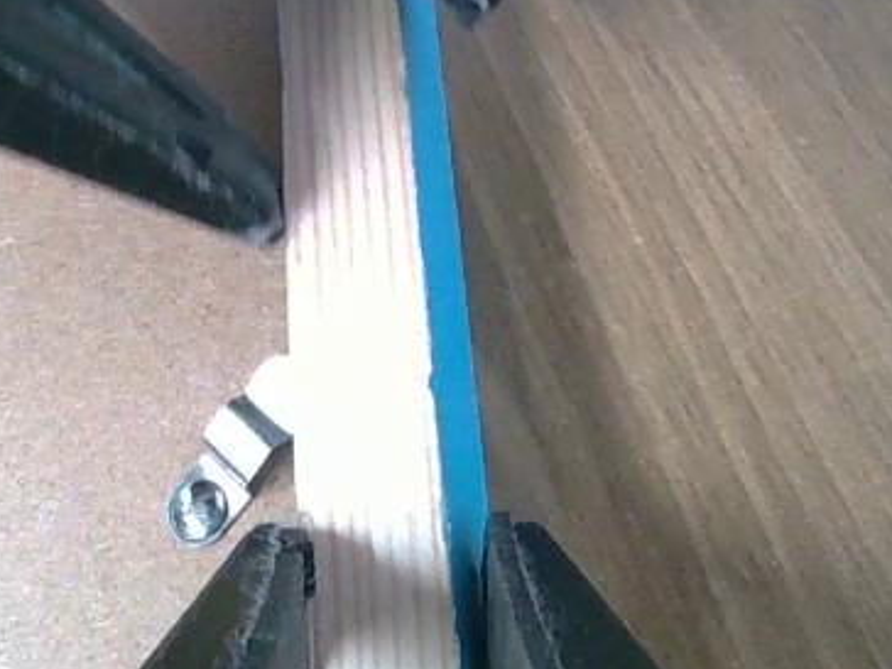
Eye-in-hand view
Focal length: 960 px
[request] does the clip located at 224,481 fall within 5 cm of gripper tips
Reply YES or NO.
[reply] YES.
